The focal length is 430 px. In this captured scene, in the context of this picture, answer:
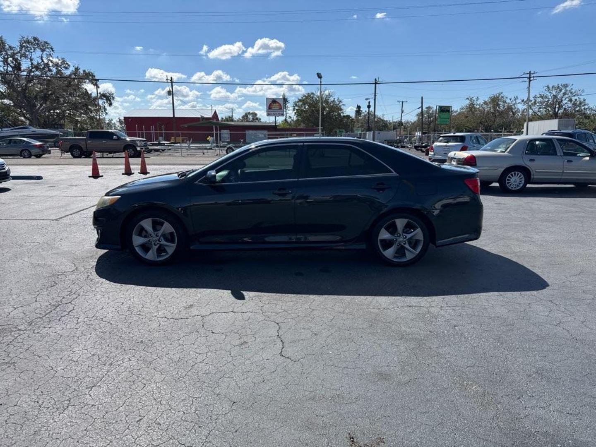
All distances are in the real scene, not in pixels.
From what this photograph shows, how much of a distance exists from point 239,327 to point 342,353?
0.98m

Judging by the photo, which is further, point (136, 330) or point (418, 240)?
point (418, 240)

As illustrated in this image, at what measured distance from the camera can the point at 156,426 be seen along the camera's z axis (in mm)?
2559

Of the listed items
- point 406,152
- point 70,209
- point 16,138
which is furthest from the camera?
point 16,138

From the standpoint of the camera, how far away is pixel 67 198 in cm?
1045

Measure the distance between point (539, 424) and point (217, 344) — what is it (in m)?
2.31

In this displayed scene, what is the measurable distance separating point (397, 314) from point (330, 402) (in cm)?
152

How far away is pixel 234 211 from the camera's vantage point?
17.3 feet

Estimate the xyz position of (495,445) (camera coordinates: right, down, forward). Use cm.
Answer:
(111, 125, 242)

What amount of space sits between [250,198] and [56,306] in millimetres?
2344

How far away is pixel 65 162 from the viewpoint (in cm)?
2336

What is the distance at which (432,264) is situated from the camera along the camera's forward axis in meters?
5.61

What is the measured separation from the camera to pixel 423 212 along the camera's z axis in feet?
17.5

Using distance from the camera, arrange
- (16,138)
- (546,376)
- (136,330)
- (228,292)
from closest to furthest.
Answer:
(546,376)
(136,330)
(228,292)
(16,138)

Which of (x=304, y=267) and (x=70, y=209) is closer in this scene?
(x=304, y=267)

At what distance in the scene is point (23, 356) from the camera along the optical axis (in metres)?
3.32

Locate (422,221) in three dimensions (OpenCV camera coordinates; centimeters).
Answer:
(156, -2, 540)

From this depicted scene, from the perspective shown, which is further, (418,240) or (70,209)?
(70,209)

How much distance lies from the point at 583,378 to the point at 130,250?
4.84m

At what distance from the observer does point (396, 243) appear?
5.39m

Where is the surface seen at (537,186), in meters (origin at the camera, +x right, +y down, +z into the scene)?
(7.47, -1.14, 13.45)

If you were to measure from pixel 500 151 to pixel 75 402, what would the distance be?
1189 centimetres

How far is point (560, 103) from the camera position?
6069 centimetres
